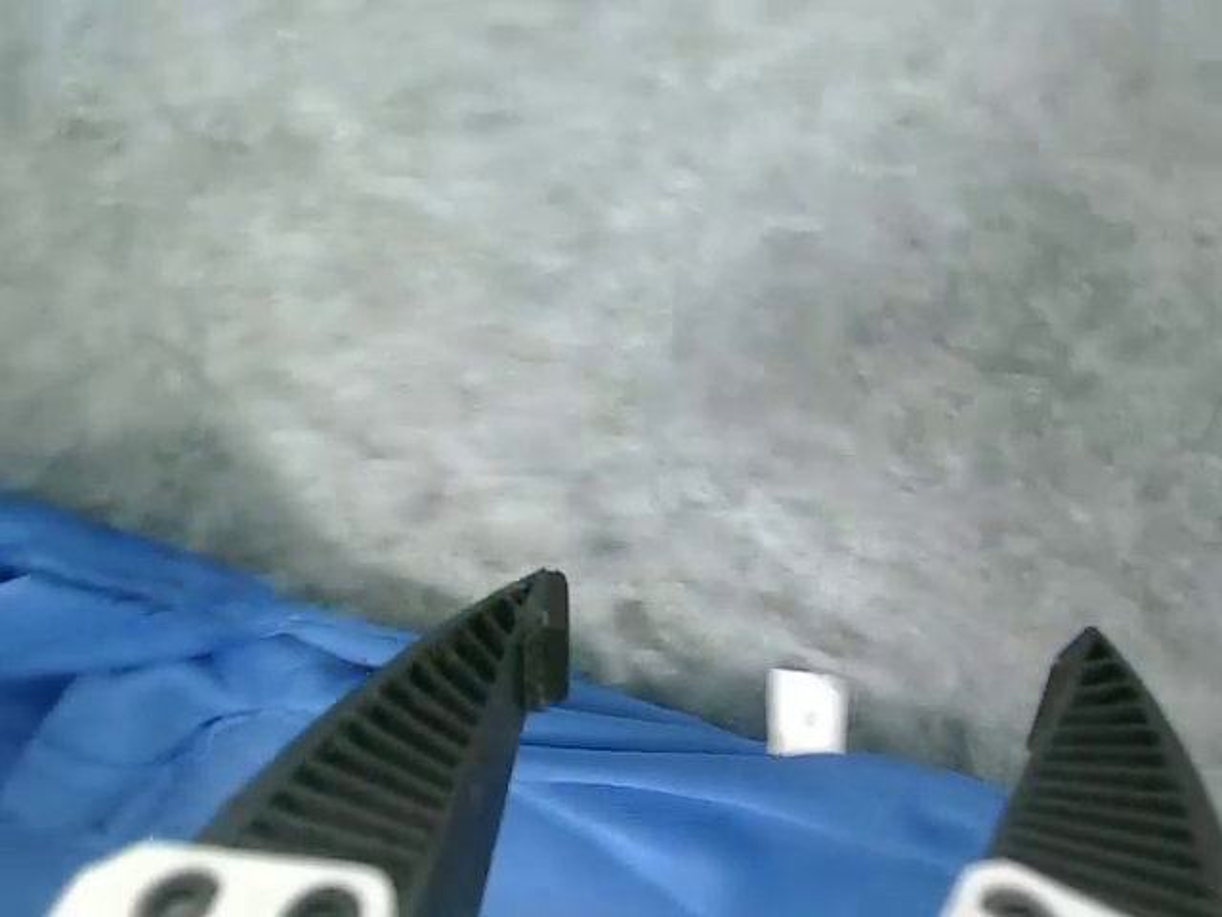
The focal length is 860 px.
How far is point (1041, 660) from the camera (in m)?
0.184
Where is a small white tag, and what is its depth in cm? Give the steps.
Position in the image: (806, 709)
Edge pixels: (807, 671), (807, 753)
Span in pixels = 753 - 671 = 82 px
Physical span ≈ 1.7 cm
Depth = focal length · physical span / span in pixels = 860 · 1.7 / 82 = 17.8 cm
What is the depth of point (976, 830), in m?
0.183
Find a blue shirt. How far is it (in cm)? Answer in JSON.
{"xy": [201, 736], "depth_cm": 17.3}
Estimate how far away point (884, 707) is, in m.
0.188
